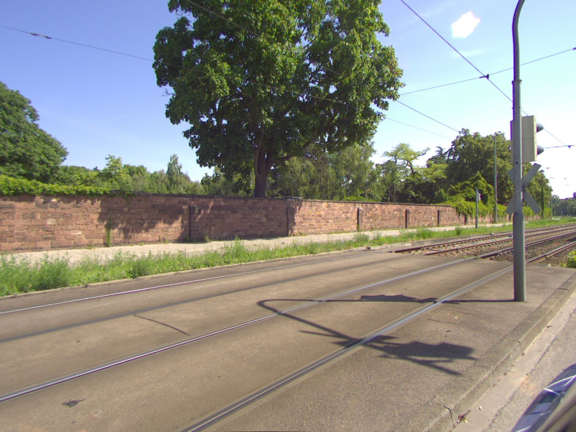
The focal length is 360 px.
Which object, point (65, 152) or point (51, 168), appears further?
point (65, 152)

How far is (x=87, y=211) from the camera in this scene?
12.3 metres

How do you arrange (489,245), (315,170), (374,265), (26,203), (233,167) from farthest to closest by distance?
(315,170) > (233,167) > (489,245) > (26,203) > (374,265)

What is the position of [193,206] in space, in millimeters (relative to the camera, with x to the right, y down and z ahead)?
(-4153, -404, 15572)

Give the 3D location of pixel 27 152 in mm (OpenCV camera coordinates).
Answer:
(-30141, -7040, 39741)

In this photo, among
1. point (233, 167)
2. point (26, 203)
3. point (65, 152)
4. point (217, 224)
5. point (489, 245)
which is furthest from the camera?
point (65, 152)

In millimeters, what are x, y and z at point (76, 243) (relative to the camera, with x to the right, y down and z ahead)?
(-7346, 918, 12031)

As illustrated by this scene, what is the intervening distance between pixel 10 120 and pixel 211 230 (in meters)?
40.1

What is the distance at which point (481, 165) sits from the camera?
6551 cm

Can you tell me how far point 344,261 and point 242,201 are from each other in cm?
821

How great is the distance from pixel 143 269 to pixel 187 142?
372 inches

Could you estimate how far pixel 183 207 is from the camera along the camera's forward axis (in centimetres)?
1504

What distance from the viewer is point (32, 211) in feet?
36.5

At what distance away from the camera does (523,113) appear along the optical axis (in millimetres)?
6147

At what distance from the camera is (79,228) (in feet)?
39.9

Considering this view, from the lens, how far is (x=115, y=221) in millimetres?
13069

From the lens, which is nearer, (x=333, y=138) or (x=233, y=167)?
(x=333, y=138)

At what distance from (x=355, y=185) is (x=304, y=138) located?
124 ft

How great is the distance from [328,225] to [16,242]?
1614 centimetres

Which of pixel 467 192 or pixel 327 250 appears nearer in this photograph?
pixel 327 250

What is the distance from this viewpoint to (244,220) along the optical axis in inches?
692

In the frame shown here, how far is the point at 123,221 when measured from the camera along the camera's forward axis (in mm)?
13263

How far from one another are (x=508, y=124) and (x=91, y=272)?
7.98 meters
